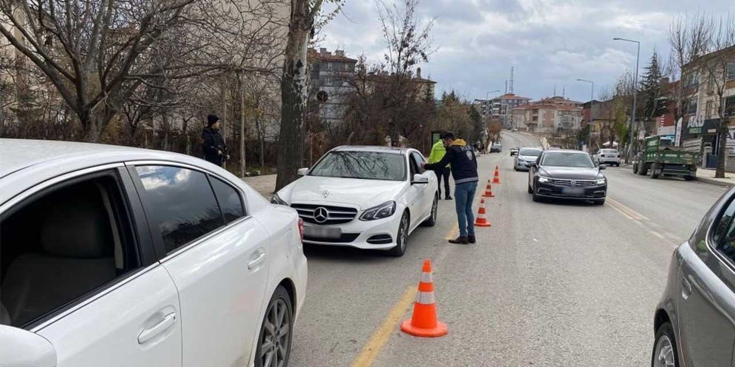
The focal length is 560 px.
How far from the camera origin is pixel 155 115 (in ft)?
60.5

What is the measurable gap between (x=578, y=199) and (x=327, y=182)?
31.0ft

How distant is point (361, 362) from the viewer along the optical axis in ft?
13.7

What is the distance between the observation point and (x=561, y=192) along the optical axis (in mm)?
14406

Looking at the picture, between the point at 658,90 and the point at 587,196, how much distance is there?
46.1m

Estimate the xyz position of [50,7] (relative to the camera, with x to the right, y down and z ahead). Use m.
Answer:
(-4.63, -2.58, 8.23)

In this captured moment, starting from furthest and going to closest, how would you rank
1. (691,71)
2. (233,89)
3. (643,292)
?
(691,71)
(233,89)
(643,292)

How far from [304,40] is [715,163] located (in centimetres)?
4125

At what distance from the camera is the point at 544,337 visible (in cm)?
483

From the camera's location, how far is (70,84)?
560 inches

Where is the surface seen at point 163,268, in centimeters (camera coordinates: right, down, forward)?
(-88, 37, 244)

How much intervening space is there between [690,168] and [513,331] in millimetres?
28632

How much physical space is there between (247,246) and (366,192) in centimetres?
445

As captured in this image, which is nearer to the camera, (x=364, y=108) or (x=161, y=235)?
(x=161, y=235)

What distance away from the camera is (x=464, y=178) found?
8602 millimetres

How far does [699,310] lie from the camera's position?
2.74 meters

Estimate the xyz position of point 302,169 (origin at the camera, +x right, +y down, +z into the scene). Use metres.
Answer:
(-1.03, -0.22, 8.85)

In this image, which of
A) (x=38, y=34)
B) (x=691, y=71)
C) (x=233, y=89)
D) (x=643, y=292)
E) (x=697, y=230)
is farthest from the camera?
(x=691, y=71)

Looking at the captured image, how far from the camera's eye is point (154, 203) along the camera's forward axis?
2580 mm

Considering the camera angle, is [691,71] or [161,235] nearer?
[161,235]

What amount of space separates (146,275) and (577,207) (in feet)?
44.8

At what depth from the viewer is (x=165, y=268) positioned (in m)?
2.45

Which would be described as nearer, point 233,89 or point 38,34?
point 38,34
